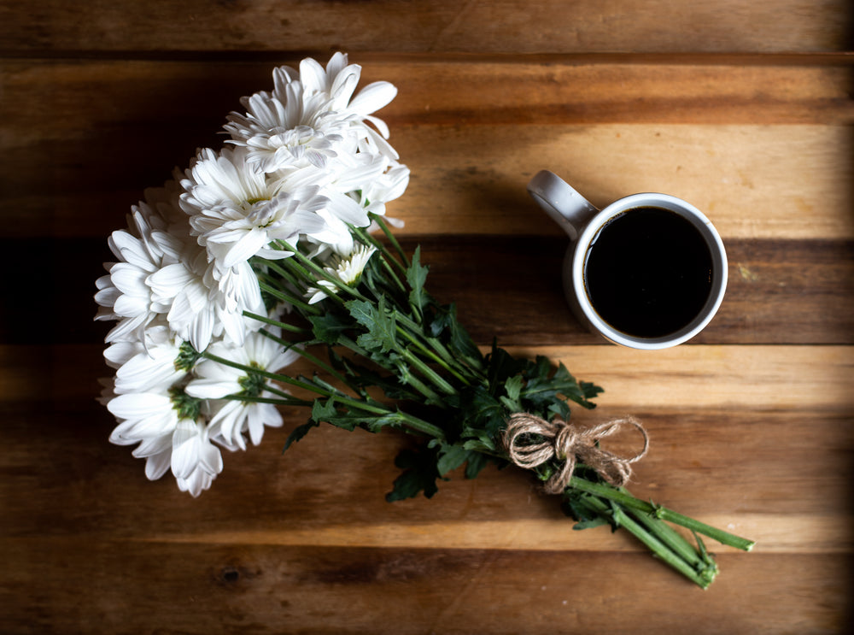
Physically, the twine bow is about 0.080 m in length.
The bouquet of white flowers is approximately 0.246 m in width.
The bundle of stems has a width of 0.104 m.
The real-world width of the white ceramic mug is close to 0.087 m.
